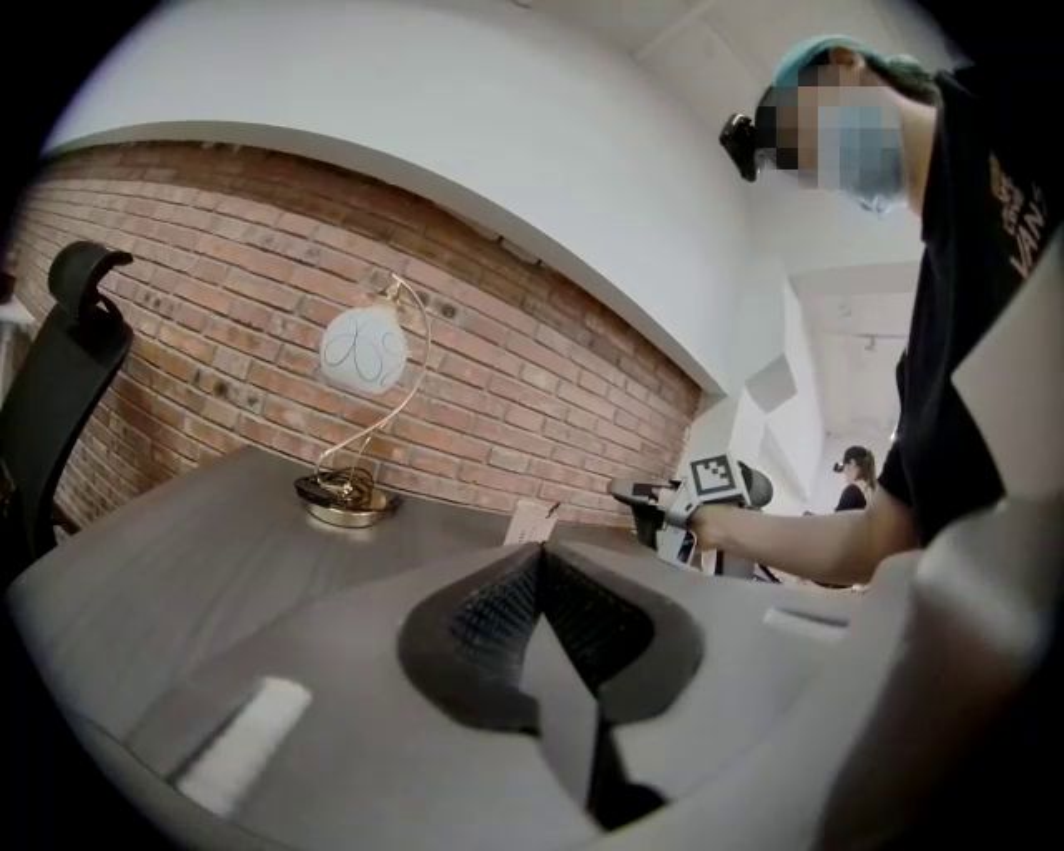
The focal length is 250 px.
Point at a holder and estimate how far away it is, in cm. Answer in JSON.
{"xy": [532, 522], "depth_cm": 46.7}
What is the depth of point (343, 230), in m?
0.41
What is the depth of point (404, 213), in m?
0.46
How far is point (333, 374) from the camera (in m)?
0.29
